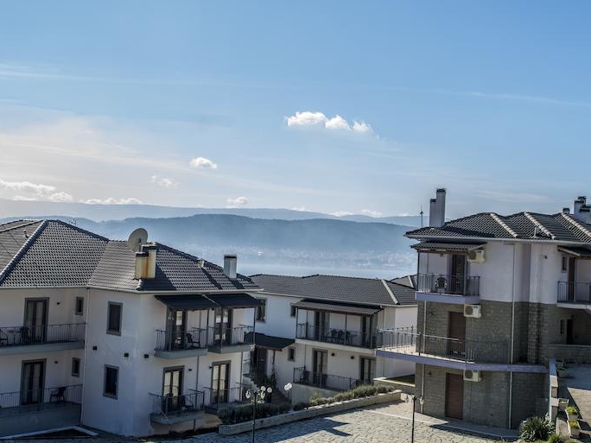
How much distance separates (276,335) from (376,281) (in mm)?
7268

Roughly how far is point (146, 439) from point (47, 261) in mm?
9550

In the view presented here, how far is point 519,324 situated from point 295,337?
57.0ft

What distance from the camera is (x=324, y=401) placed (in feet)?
102

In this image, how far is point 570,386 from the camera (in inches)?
923

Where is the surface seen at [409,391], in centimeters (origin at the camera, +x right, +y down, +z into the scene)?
(540, 802, 3255)

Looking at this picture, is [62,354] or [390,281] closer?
[62,354]

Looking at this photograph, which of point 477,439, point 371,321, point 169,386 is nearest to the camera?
point 477,439

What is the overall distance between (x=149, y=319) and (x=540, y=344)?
15895mm

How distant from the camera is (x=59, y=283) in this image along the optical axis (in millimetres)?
29109

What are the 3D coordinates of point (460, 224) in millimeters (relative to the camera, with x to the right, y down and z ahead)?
(7396, 123, 30760)

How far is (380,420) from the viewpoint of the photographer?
2777 cm

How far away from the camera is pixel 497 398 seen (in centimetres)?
2737

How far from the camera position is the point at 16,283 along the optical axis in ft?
91.0

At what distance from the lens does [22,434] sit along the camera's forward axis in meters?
27.2

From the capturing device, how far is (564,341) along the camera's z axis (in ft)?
96.9

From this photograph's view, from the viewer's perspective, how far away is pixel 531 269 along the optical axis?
2797 centimetres

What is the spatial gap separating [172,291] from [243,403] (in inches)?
259

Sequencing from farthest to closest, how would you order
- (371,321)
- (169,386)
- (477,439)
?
(371,321) → (169,386) → (477,439)

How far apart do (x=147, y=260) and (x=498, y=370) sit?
14.8m

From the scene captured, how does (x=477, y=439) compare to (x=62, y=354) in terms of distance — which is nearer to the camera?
(x=477, y=439)

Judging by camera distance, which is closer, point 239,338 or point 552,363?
point 552,363

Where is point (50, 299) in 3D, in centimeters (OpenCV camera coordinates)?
(-1038, 330, 2958)
